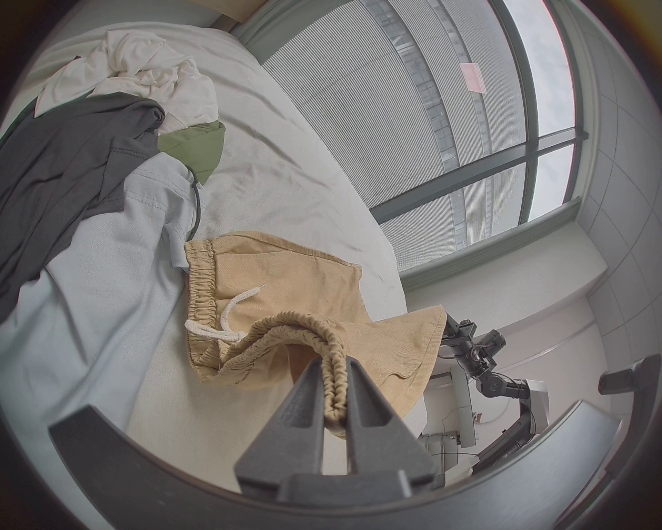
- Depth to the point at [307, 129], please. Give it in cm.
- about 71.7 centimetres
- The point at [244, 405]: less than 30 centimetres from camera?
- yes
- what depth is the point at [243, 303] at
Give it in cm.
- about 19.1 centimetres
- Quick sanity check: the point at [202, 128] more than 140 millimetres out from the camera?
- yes
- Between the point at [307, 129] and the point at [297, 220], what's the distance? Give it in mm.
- about 638 millimetres
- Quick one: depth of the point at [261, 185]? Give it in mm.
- about 318 millimetres
